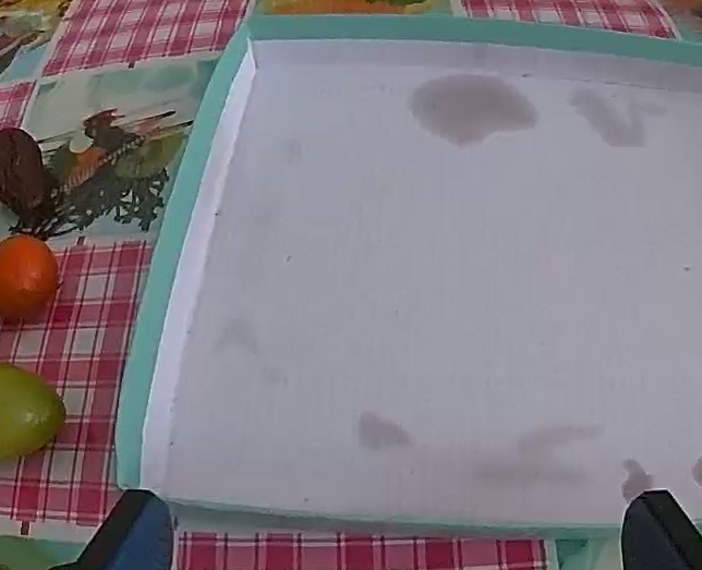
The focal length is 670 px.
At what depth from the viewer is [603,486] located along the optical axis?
0.679 feet

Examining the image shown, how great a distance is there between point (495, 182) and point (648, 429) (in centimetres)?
12.2

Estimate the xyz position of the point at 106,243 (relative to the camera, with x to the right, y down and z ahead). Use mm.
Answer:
(-108, -19, 282)

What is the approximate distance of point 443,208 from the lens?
0.273 metres

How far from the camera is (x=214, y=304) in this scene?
0.835 ft

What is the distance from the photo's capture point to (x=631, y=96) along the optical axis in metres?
0.307

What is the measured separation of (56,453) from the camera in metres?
0.228

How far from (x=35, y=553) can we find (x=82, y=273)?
0.395 feet

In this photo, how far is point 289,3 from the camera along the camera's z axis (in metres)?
0.363

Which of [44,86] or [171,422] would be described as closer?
[171,422]

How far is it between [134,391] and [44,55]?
0.262 metres

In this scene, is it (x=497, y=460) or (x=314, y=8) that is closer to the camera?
(x=497, y=460)

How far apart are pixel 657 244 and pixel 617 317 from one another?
0.043m

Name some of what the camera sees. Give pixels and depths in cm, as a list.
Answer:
- shallow teal-rimmed white tray [179,249]: 24.8 cm

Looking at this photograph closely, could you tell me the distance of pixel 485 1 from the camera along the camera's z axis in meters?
0.355

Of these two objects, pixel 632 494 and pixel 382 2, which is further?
pixel 382 2

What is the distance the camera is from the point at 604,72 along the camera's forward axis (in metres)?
0.309

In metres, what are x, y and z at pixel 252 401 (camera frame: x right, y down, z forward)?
(-0.035, 0.041, 0.232)
